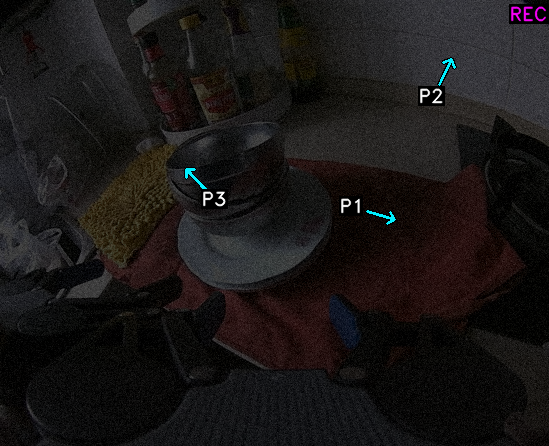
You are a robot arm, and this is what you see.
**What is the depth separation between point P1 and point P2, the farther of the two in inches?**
2.1 inches

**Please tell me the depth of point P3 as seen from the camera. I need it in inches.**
7.4 inches

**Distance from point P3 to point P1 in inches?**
8.7 inches

